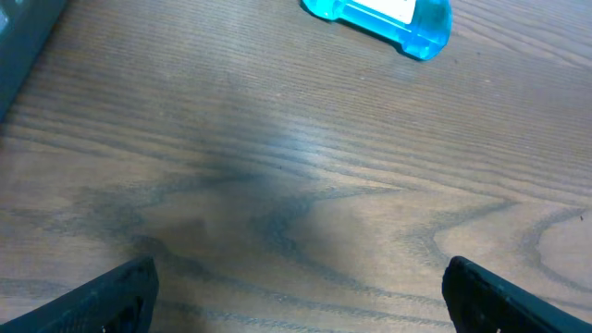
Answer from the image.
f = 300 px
| offset from gripper axis to the teal Listerine bottle at (x=412, y=21) (millimeters; positive means right and up) | (96, 72) |
| end effector approach distance the teal Listerine bottle at (x=412, y=21) (millimeters) | 208 |
